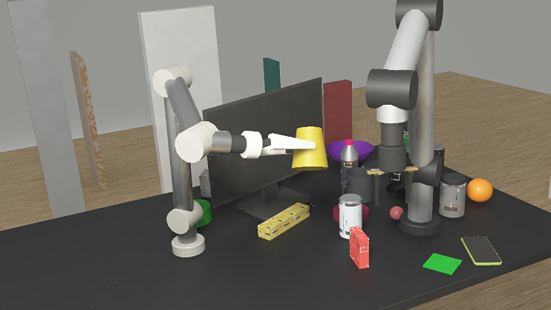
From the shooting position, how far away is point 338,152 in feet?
7.632

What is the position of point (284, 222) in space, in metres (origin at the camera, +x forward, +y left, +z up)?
(1.740, -0.028, -0.205)

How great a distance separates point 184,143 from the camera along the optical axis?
4.117 ft

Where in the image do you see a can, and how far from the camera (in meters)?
(350, 213), 1.645 meters

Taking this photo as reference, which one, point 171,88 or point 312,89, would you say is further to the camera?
point 312,89

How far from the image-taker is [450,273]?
4.857ft

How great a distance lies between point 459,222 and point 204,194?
2.803 ft

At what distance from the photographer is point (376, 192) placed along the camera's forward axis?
4.468 feet

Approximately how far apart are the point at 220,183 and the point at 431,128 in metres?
0.639

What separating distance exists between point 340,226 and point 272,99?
456 millimetres

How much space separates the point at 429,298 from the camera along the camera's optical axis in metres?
1.419

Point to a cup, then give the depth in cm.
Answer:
[310,154], 137.1 cm

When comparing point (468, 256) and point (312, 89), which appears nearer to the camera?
point (468, 256)

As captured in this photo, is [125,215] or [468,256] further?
[125,215]

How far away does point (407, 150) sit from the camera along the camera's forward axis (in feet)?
6.682

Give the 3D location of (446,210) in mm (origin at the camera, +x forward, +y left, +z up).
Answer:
(1764, -523, -168)

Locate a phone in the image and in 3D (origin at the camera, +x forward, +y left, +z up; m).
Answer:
(480, 250), at (1.566, -0.557, -0.260)

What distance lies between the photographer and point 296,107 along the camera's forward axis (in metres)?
1.911

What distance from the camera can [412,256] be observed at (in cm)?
157.1

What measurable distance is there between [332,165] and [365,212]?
0.486 m

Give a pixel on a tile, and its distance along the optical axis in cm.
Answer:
(442, 264), 152.2 cm
